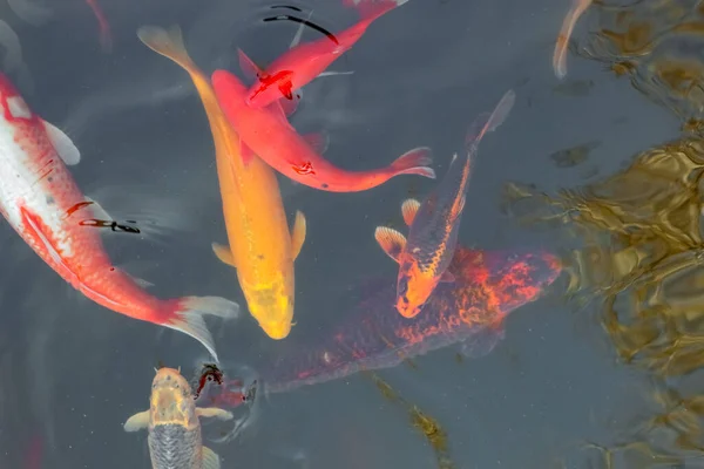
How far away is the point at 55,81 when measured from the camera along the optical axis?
12.5 ft

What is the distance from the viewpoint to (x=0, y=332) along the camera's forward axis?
416cm

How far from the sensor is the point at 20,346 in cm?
420

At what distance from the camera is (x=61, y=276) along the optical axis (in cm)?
387

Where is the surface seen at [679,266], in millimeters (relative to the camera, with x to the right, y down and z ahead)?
(1888, 186, 4047)

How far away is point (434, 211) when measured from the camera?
368 cm

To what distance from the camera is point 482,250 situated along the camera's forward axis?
161 inches

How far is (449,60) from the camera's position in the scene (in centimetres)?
393

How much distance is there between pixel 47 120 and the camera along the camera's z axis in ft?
12.5

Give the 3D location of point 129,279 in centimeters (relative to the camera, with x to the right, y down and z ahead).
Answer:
(-117, 24, 370)

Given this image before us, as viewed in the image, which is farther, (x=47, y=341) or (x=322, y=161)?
(x=47, y=341)

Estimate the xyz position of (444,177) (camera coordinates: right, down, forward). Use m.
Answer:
(0.51, -0.32, 3.89)

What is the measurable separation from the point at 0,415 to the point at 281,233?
2192mm

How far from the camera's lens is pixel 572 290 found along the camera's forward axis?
4.12 m

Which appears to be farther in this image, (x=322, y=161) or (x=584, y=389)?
(x=584, y=389)

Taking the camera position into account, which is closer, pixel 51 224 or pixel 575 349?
pixel 51 224

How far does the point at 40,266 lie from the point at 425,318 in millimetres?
2247

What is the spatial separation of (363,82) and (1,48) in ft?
6.33

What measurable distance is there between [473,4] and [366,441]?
2681 mm

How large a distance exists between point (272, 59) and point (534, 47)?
1.46m

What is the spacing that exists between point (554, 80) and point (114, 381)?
3169 mm
